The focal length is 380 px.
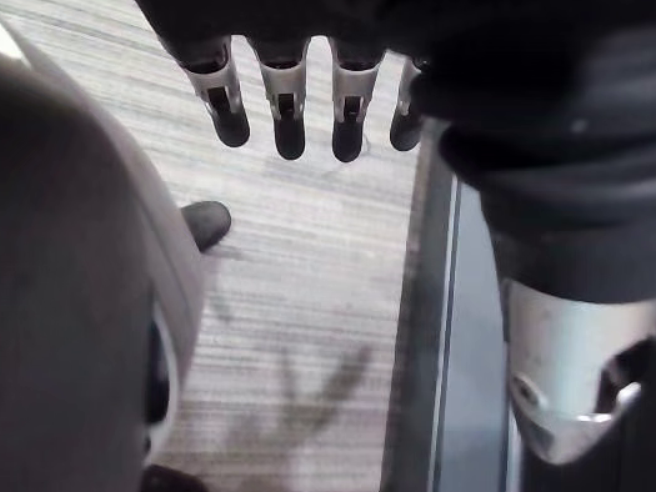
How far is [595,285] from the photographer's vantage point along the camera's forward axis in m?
0.066

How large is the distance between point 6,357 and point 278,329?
0.374m

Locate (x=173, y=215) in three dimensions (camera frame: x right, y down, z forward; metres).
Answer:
(-0.069, -0.014, 0.170)

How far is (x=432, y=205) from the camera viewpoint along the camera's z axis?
1.532 ft

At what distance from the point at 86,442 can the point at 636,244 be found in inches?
4.89

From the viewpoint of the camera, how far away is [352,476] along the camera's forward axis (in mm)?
436

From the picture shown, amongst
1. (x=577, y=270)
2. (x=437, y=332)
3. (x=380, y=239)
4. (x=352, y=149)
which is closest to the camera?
(x=577, y=270)

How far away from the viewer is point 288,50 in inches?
4.05

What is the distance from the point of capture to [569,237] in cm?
6.3

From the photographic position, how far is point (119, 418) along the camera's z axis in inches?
4.12

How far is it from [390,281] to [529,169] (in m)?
0.427

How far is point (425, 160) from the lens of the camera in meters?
0.514

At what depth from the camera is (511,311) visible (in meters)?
0.083

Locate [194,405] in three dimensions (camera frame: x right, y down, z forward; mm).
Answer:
(-142, 169, 406)

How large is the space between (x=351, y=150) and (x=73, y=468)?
14.9 centimetres

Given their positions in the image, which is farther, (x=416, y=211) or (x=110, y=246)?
(x=416, y=211)

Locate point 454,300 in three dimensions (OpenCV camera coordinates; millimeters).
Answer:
(130, 56, 389)

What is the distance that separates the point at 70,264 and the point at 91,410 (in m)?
0.037

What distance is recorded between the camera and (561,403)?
0.082 m

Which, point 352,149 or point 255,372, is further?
point 255,372

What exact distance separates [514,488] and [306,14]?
0.444 m

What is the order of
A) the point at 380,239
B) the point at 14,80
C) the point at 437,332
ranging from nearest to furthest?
the point at 14,80
the point at 437,332
the point at 380,239

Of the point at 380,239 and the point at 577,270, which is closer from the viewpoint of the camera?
the point at 577,270
